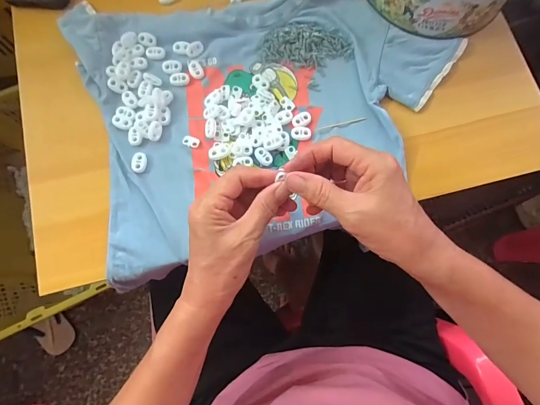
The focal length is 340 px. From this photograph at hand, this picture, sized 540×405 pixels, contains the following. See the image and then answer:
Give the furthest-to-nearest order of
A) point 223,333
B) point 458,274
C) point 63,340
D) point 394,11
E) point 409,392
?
point 63,340 > point 223,333 > point 394,11 > point 409,392 > point 458,274

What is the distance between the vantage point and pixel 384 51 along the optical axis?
404mm

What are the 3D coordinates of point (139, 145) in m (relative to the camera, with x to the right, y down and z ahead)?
(-0.147, -0.064, 0.372)

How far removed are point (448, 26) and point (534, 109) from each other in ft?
0.457

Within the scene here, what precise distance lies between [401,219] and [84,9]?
0.436 meters

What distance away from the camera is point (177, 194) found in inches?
14.50

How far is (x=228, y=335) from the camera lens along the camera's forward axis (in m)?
0.478

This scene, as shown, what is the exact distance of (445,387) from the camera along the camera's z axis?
1.298 ft

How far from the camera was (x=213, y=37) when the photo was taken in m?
0.397

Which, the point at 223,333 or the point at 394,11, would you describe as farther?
the point at 223,333

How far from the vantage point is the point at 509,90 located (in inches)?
15.85

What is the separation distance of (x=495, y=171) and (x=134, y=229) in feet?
1.314

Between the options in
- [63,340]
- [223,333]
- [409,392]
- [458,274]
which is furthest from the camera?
[63,340]

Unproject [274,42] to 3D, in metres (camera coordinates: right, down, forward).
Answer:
(0.005, -0.193, 0.400)

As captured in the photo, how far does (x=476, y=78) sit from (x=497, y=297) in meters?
0.274

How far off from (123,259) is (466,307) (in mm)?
317

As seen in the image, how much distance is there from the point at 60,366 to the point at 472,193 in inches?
40.34

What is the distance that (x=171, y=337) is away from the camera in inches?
10.83

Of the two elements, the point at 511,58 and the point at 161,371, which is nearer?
the point at 161,371

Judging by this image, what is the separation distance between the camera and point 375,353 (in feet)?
1.312

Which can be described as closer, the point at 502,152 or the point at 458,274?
the point at 458,274

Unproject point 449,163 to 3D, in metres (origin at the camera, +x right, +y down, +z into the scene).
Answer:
(0.200, -0.044, 0.378)

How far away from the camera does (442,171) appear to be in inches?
14.86
